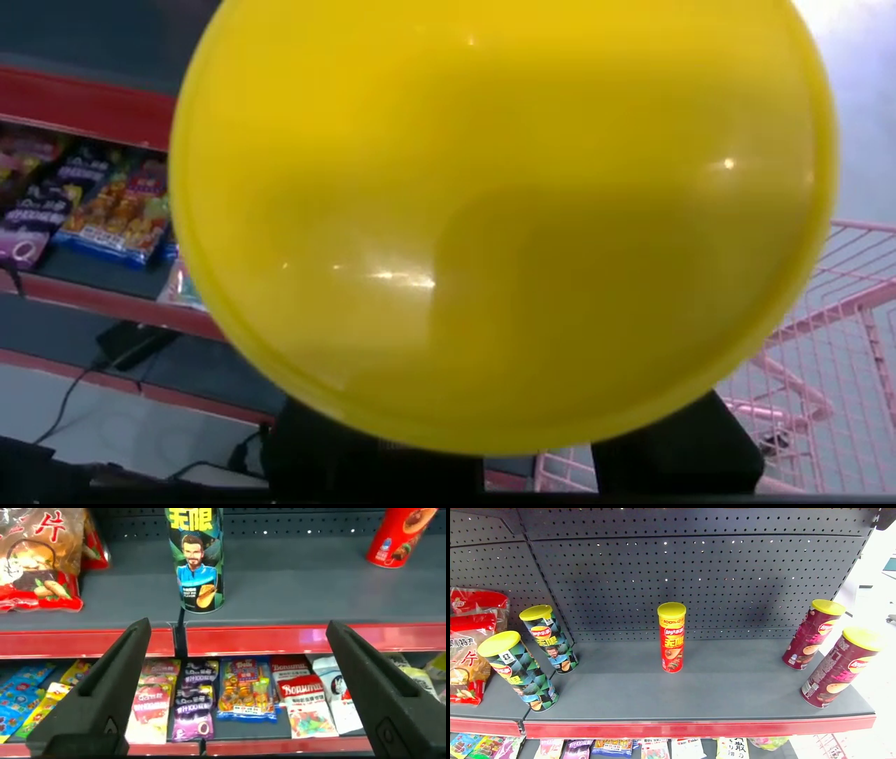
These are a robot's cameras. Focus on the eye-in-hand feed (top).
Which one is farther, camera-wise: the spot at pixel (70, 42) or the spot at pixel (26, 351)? The spot at pixel (26, 351).
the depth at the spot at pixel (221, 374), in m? It's about 1.055 metres away.
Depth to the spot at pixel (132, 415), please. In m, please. Approximately 1.069 metres.
